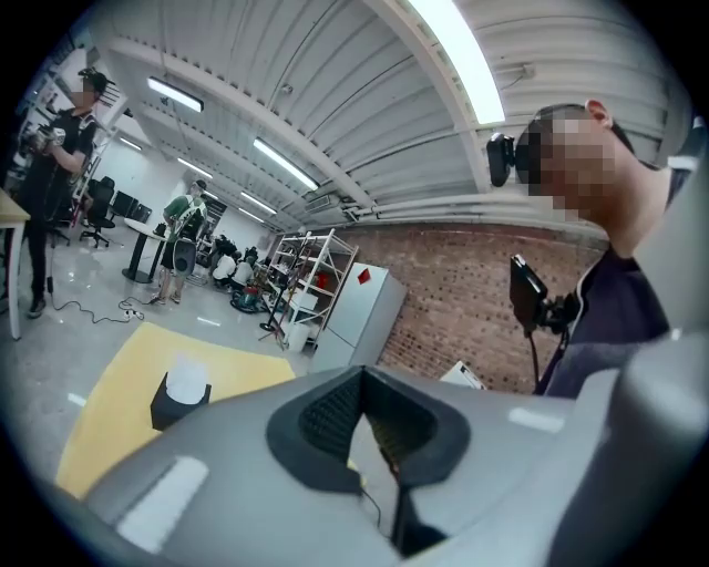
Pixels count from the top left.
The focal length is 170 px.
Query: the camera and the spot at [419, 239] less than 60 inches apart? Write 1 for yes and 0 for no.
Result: 0
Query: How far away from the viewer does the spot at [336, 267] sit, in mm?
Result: About 3286 millimeters
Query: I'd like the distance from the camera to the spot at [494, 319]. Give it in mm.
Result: About 1308 millimeters
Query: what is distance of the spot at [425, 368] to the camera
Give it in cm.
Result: About 158 centimeters
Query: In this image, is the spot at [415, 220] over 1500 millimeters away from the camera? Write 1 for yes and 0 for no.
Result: 1
